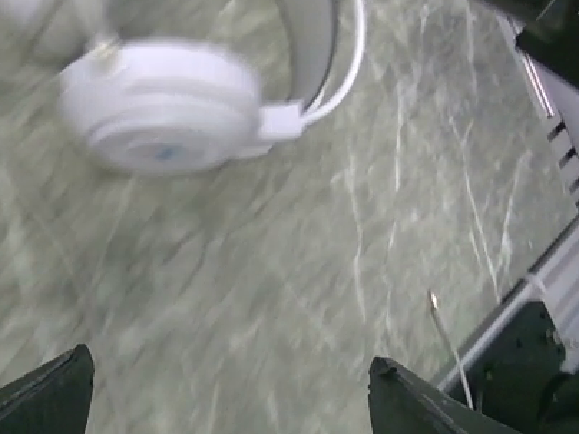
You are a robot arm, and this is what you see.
- range to the white headset at 161,106 from gripper tips: 5.6 in
